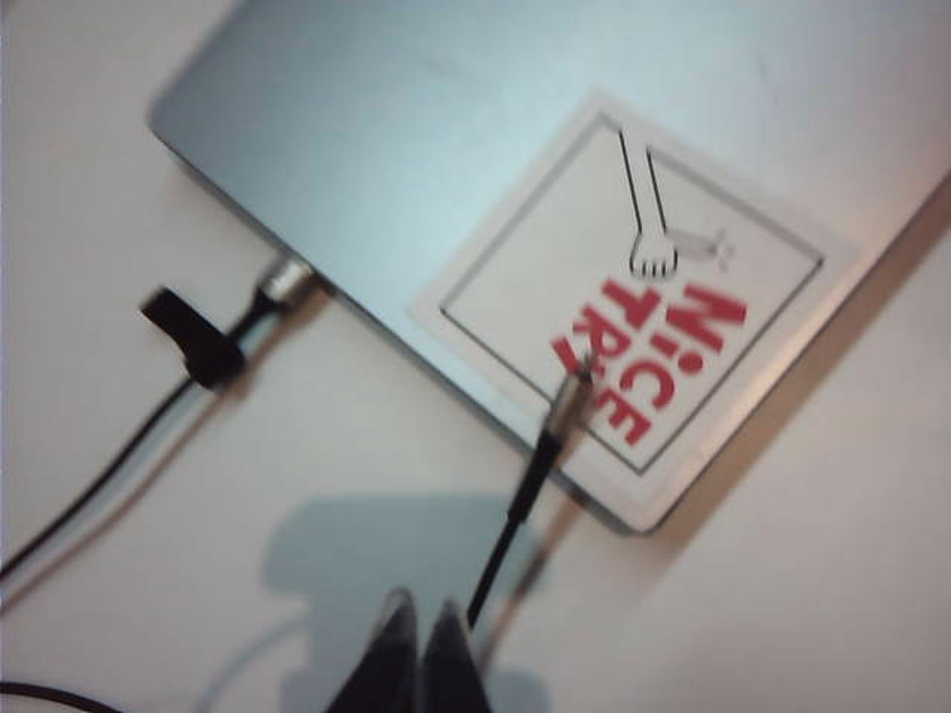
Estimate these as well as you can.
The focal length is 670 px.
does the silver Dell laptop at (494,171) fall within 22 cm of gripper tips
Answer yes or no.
yes
